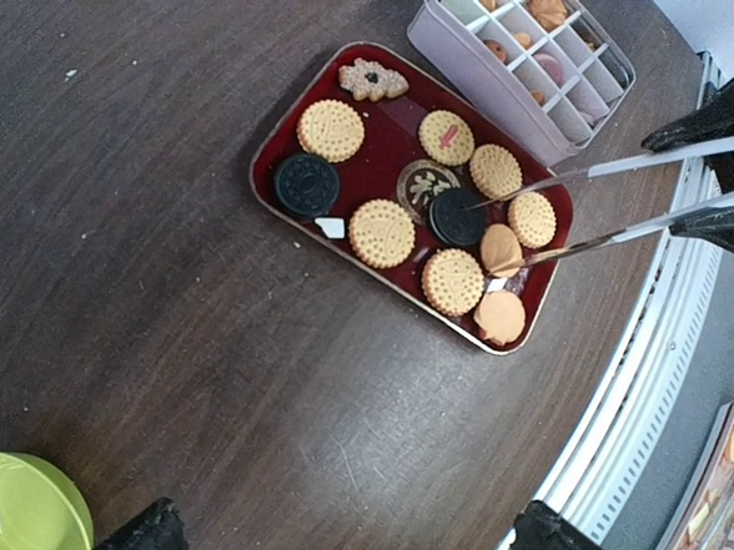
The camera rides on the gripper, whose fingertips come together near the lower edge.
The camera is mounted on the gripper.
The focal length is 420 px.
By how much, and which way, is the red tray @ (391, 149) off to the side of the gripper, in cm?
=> right: 3.1 cm
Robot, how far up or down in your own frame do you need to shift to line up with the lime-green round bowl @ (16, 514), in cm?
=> down: 13.3 cm
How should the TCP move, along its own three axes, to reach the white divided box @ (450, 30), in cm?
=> right: 7.9 cm, up: 17.7 cm and forward: 28.1 cm
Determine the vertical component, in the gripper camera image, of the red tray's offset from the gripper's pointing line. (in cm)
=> up: 7.5 cm
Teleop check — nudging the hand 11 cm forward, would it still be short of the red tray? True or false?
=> true
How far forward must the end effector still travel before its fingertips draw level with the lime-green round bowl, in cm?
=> 6.9 cm
